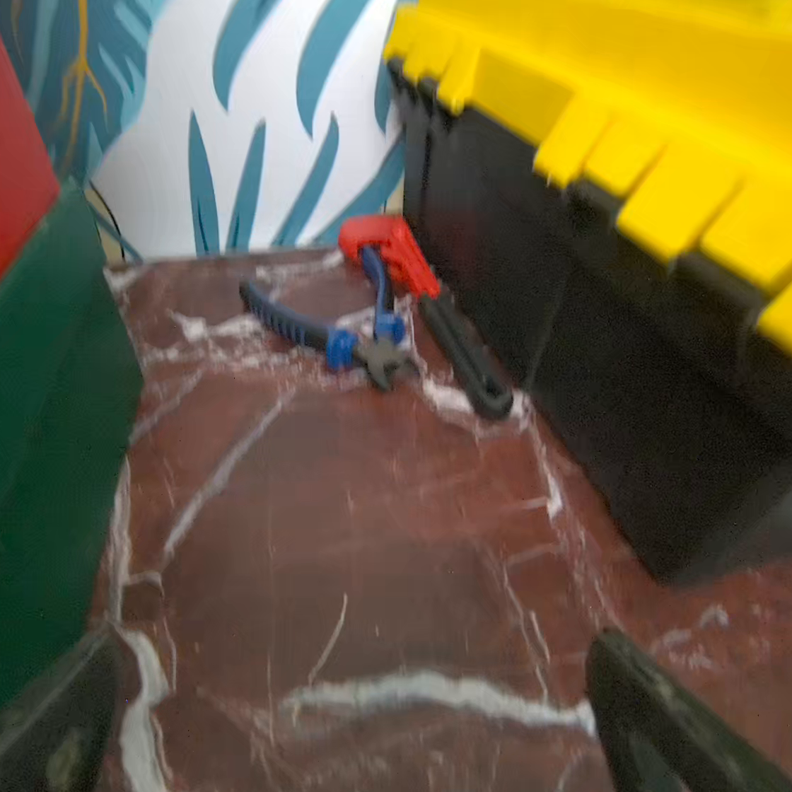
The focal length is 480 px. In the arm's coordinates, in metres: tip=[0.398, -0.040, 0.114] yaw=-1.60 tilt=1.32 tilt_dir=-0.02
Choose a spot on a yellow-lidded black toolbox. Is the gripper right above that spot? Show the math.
Yellow-lidded black toolbox: at (723, 170)
Going straight down, the gripper lands at: (355, 785)
Offset right in the image ≈ 0.104 m
Offset up in the image ≈ 0.101 m
Image right, in the arm's axes = (cos(yaw), sin(yaw)) = (cos(-1.60), sin(-1.60)) = (-0.029, -1.000)
Image up, in the arm's axes = (-sin(yaw), cos(yaw)) = (1.000, -0.029)
Move = offset right × image right + offset up × image up = 0.104 × (-0.029, -1.000) + 0.101 × (1.000, -0.029) = (0.098, -0.107) m
New position = tip + move = (0.398, -0.040) + (0.098, -0.107) = (0.496, -0.147) m
Distance to move = √(0.098² + (-0.107)²) = 0.145 m
Lined up (within 0.02 m)? 0.145 ≥ 0.02, so no
